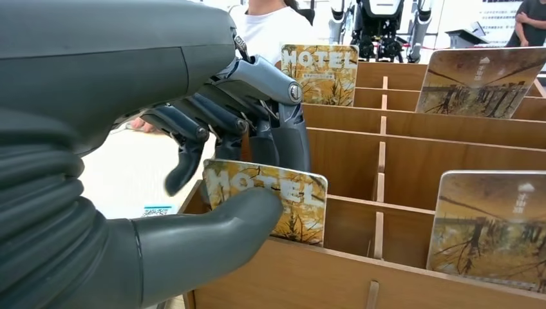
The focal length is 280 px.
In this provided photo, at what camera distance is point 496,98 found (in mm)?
167

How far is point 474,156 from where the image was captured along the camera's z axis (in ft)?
0.524

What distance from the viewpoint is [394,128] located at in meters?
0.187

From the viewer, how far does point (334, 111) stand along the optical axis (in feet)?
0.638

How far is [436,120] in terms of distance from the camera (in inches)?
7.02

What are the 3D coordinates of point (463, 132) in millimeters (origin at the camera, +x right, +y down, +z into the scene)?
(121, -16, 178)

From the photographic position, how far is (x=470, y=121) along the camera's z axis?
17.4cm

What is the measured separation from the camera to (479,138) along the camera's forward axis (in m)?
0.176

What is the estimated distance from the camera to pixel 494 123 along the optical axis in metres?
0.172

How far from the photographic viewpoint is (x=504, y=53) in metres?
0.149

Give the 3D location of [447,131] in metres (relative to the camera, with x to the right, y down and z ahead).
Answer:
(0.112, -0.017, 0.180)
